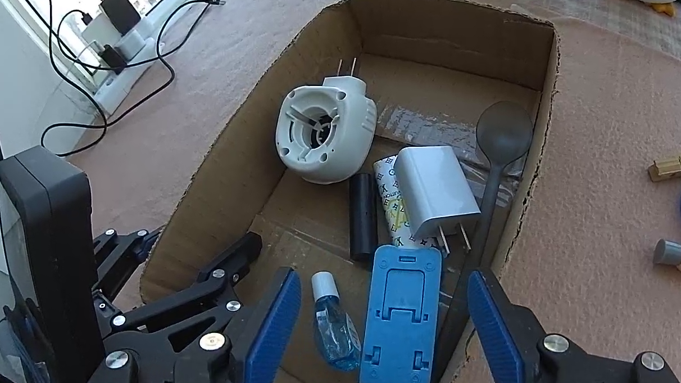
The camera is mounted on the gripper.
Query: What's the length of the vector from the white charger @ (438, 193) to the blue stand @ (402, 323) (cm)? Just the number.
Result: 6.9
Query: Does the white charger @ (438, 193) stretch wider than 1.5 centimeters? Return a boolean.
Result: True
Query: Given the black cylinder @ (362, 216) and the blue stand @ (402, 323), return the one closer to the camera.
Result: blue stand
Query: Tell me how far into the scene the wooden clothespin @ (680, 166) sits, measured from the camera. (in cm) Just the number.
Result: 17.3
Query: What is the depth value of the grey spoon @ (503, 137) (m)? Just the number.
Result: 0.202
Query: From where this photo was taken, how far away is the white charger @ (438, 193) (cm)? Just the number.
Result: 17.7
